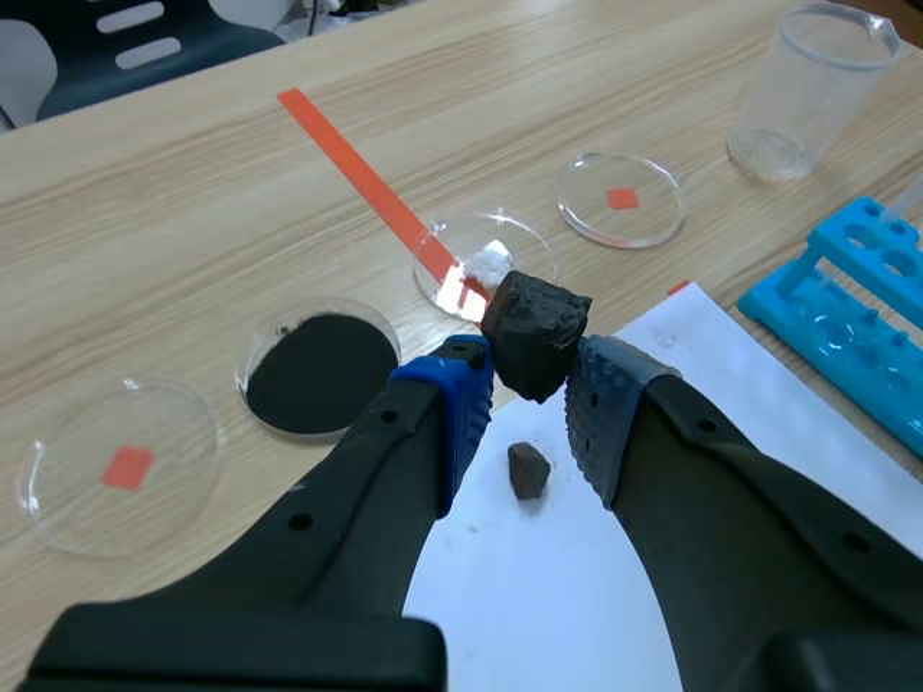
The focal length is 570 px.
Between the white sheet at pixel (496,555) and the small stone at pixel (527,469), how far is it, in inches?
Approx. 1.7 inches

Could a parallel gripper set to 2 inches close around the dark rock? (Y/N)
Y

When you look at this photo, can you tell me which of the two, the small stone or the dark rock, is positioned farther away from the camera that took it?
The small stone

